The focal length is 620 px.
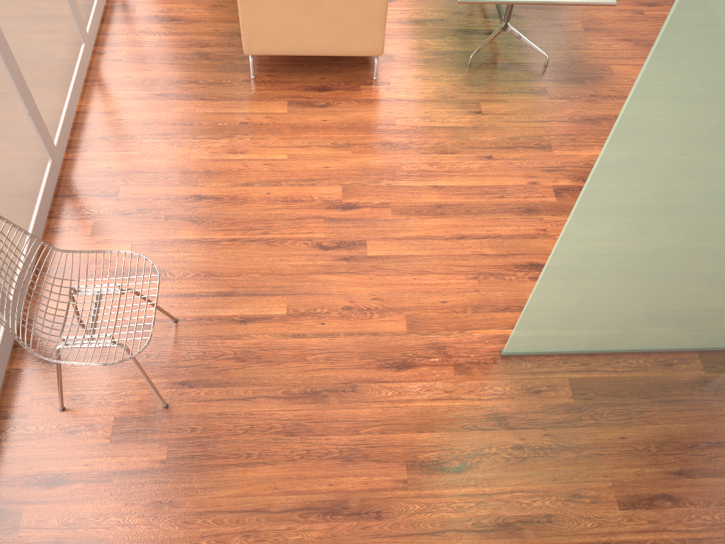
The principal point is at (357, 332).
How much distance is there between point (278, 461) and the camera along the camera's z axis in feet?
8.70

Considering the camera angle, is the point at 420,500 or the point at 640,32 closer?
the point at 420,500

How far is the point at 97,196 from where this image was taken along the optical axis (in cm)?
338

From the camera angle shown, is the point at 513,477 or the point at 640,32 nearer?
the point at 513,477

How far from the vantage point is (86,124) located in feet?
12.0

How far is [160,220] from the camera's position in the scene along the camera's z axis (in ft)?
10.9

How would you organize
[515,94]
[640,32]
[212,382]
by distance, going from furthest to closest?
1. [640,32]
2. [515,94]
3. [212,382]

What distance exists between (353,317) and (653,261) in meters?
1.34

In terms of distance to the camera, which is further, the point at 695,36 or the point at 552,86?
the point at 552,86

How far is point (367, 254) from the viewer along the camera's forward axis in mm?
3265

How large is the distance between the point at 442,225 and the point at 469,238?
163mm

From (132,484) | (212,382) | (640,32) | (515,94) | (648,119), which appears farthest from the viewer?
(640,32)

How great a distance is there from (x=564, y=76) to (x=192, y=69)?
243cm

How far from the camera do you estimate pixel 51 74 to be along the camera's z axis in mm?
3368

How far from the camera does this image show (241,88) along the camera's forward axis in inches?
154

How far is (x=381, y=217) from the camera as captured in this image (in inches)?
134

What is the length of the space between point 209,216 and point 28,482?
5.15 ft

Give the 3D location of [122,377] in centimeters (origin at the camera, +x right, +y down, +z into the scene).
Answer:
(-106, 20, 282)

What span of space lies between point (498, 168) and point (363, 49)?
1122 mm

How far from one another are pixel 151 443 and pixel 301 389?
0.68 metres

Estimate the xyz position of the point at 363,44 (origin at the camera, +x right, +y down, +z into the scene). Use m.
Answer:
(0.04, -1.75, 3.81)

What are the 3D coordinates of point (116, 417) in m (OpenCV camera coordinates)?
(-1.05, 0.37, 2.72)

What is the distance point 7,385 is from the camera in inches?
109
